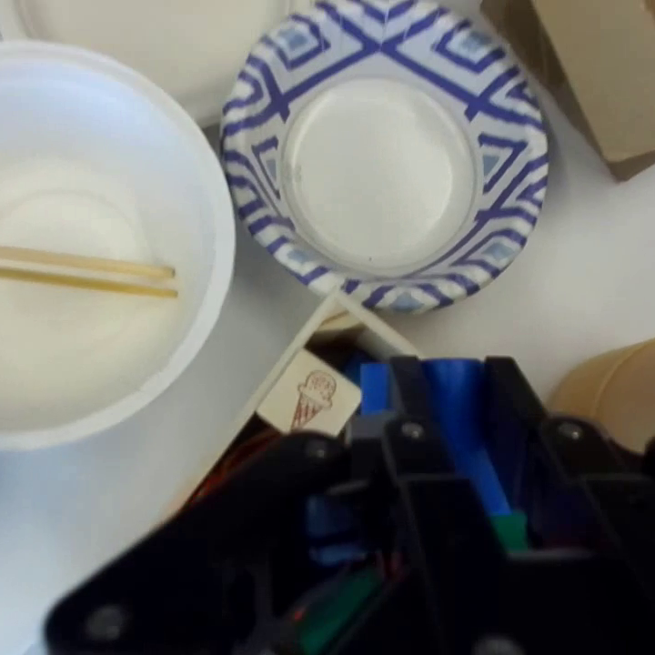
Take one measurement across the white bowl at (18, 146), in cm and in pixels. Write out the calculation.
Real span ≈ 15.7 cm
Opposite edges: (16, 43), (16, 448)
Apparent span = 448 - 43 = 405 px
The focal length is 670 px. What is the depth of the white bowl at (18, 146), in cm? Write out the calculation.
Depth = focal length · real span / apparent span = 670 · 15.7 / 405 = 26.0 cm
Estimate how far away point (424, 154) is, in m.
0.341
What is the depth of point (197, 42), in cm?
33.3
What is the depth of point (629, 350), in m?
0.305
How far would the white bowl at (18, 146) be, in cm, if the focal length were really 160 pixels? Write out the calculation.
Depth = focal length · real span / apparent span = 160 · 15.7 / 405 = 6.2 cm
